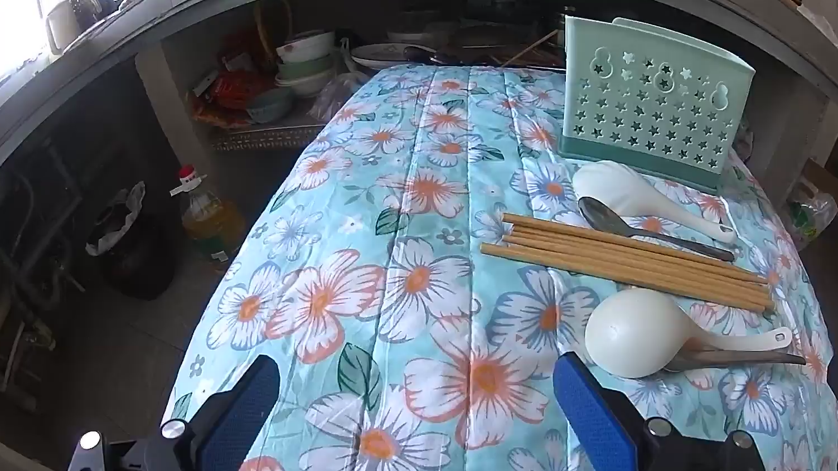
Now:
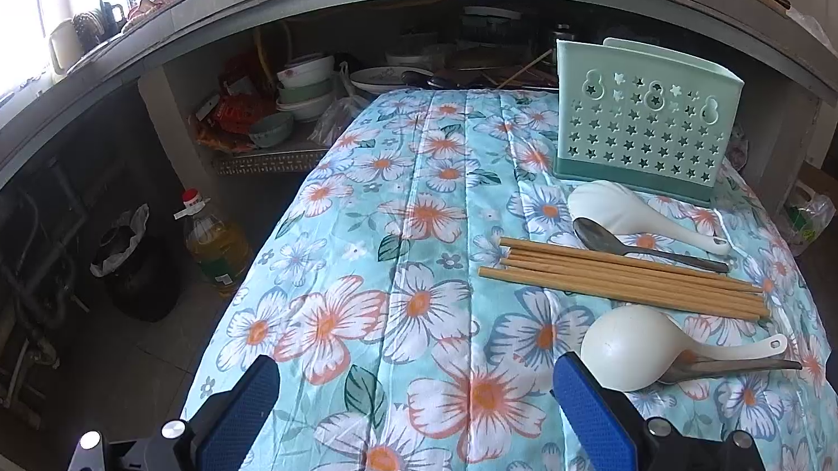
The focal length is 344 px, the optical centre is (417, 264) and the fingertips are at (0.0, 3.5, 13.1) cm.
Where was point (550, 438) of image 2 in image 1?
[553, 424]
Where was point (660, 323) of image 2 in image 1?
[666, 309]
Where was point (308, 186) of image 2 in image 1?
[304, 159]
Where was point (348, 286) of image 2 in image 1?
[344, 261]
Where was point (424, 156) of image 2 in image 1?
[425, 131]
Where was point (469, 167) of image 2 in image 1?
[472, 142]
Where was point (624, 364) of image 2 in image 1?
[630, 350]
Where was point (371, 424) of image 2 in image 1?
[365, 406]
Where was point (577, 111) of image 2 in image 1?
[584, 89]
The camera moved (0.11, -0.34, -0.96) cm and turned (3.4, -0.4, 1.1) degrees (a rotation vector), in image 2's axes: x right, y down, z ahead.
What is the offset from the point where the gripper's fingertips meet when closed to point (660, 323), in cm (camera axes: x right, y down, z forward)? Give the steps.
Same point in image 1: (666, 309)
Lens distortion: too large to triangulate
Depth ≈ 16.3 cm
Right of the camera ≈ 14.3 cm
Down from the camera ≈ 3.5 cm
Offset = (right, down, depth) - fingertips = (14.3, 3.5, 16.3) - (0.0, 3.5, 13.1) = (14.3, 0.0, 3.2) cm
Between the fingers? no
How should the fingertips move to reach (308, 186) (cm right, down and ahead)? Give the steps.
Same point in image 1: (304, 159)
Lens distortion: small
Corrected for the turn = (304, 159) rotated by (-3.4, 0.4, -1.1) degrees = (307, 183)
Shift in y = 183 - 186 = -3 px, too small to triangulate
Depth ≈ 33.8 cm
Right of the camera ≈ -11.4 cm
Down from the camera ≈ -8.1 cm
Offset = (right, down, depth) - fingertips = (-11.4, -8.1, 33.8) - (0.0, 3.5, 13.1) = (-11.4, -11.6, 20.7) cm
Between the fingers? no
